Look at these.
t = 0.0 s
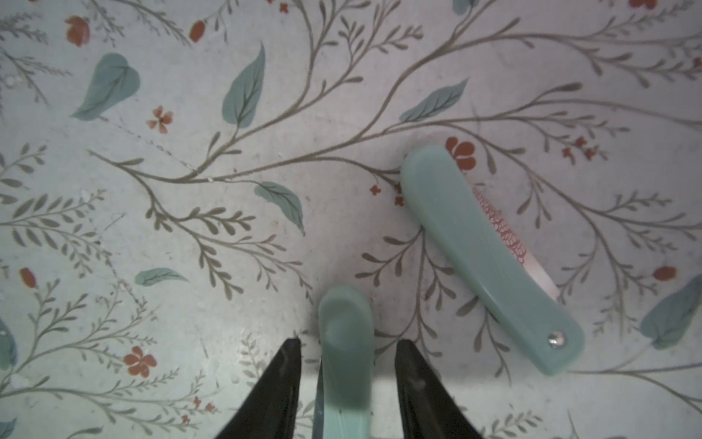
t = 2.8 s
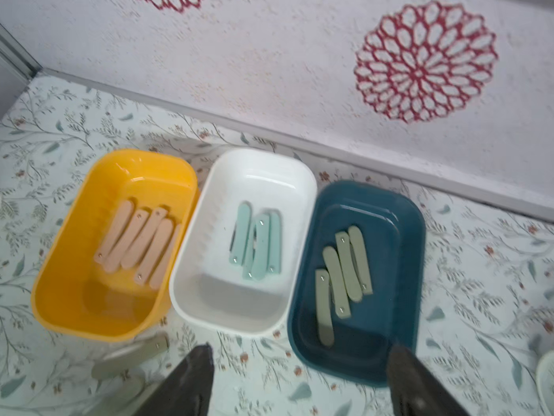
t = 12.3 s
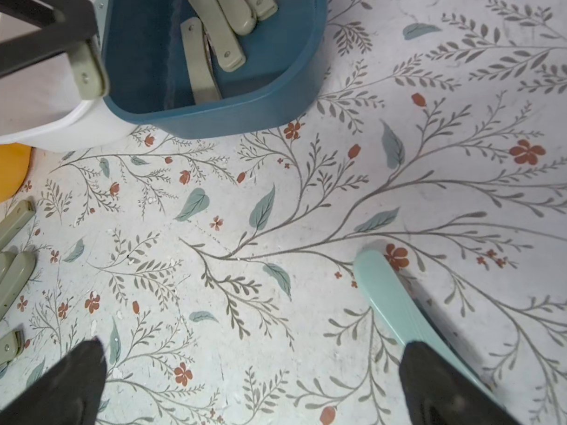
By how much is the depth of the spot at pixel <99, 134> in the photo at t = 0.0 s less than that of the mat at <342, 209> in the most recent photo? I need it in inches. 4.2 inches.
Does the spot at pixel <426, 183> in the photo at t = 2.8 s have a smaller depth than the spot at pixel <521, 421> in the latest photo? No.
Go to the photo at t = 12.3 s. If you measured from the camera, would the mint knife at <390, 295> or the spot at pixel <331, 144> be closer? The mint knife at <390, 295>.
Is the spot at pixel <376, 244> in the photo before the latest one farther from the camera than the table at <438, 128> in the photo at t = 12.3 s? Yes.
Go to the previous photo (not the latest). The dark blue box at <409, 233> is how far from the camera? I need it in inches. 15.8 inches.
